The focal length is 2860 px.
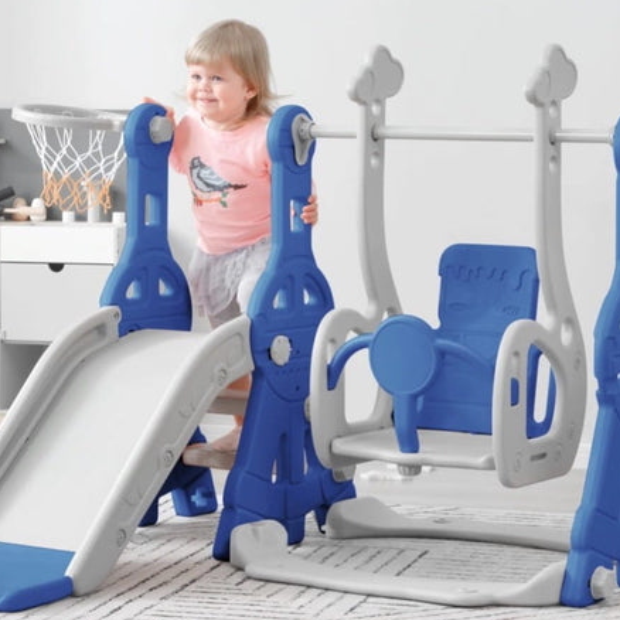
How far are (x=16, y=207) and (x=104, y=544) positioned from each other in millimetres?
3162

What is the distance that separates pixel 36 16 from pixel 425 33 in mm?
1185

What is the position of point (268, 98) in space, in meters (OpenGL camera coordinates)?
(-0.09, 0.46, -6.20)

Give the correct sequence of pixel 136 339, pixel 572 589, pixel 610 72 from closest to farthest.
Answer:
1. pixel 572 589
2. pixel 136 339
3. pixel 610 72

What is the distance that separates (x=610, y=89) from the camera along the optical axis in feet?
24.3

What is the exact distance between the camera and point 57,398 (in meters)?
5.57

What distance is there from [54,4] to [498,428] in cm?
337

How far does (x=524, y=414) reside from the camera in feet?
16.8

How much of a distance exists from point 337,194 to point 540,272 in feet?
8.11

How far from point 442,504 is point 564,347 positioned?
140cm

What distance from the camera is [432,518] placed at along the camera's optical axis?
20.4ft

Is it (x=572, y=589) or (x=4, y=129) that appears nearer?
(x=572, y=589)

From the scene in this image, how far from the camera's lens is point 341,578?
5.09 meters

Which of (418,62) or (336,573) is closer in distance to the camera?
(336,573)

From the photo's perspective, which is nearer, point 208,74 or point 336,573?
point 336,573

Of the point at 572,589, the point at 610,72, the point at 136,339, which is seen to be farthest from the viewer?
the point at 610,72

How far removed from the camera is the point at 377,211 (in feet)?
19.1

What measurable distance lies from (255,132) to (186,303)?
39 centimetres

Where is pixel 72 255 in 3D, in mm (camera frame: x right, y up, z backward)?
(-624, 143, -7520)

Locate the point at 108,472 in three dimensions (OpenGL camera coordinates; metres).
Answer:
(-0.37, -0.30, -5.23)

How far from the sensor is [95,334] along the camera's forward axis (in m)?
5.71

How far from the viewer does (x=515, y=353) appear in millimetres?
5057

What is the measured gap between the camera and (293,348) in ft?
18.8
